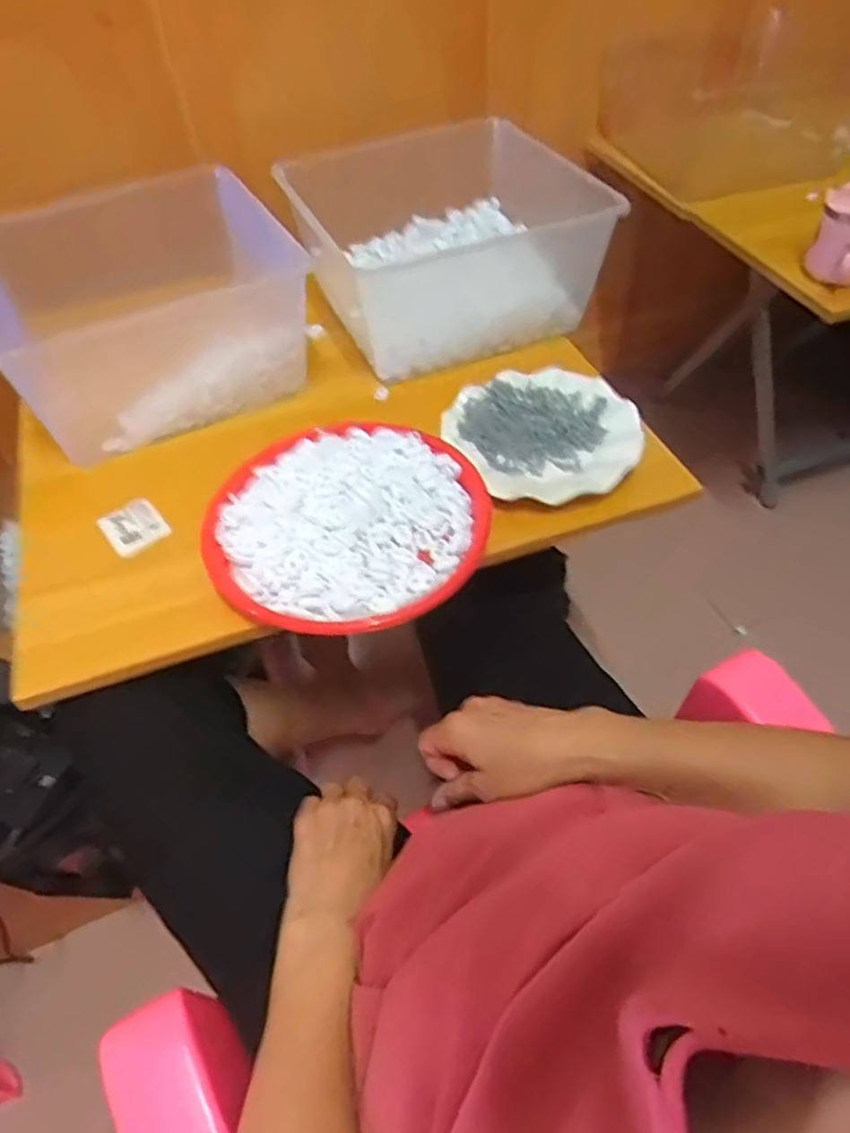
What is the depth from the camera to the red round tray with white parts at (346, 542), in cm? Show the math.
Edge pixels: (202, 526), (492, 526)
Physical size across the line of sight ~ 24.8 cm
Size in the image = 492 - 202 = 290 px
Focal length ~ 710 px
Distance = focal length * physical size / size in the image = 710 * 24.8 / 290 = 60.7 cm
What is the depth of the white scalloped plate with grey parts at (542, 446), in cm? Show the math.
Edge pixels: (440, 436), (645, 436)
Physical size across the line of sight ~ 19.3 cm
Size in the image = 645 - 440 = 205 px
Distance = focal length * physical size / size in the image = 710 * 19.3 / 205 = 66.8 cm
